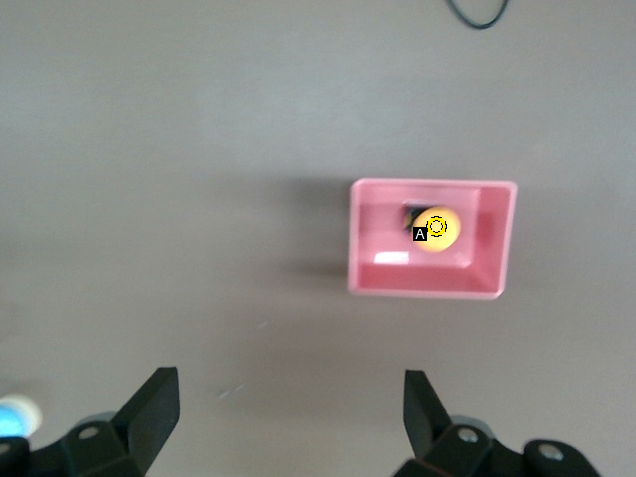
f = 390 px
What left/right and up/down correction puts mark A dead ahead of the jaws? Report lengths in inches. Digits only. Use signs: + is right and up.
4.5, 2.0
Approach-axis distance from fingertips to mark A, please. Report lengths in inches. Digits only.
7.1
